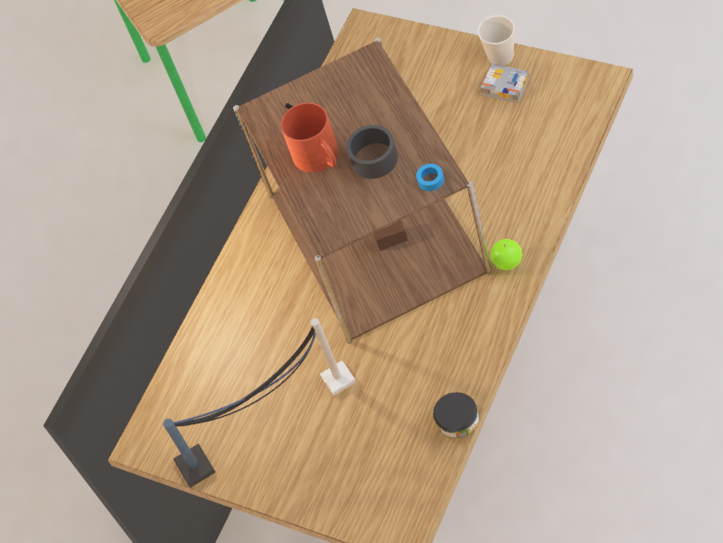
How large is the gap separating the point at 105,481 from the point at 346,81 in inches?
38.77

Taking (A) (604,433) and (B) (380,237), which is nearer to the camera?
(B) (380,237)

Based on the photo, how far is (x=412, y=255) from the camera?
333.4 cm

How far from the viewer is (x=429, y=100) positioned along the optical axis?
139.81 inches

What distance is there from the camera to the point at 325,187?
3.086 m

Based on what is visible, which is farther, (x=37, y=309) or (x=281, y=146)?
(x=37, y=309)

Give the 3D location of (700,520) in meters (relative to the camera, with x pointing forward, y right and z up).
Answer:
(3.822, 0.801, -0.587)

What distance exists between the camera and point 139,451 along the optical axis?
10.549 feet

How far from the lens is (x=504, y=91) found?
3491 mm

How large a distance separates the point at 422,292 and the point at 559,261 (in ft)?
3.523

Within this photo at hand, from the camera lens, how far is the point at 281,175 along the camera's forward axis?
312.1cm

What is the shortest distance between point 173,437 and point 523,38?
2097 millimetres

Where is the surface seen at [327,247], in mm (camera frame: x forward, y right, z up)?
(3011, -63, 45)

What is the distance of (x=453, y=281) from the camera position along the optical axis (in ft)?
10.768

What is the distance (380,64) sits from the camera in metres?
3.223

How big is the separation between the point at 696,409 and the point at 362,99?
1325 mm

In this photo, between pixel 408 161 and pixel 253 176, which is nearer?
pixel 408 161

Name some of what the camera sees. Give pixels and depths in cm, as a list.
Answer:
- box (504, 83): 350.2 cm
- block (390, 235): 332.3 cm
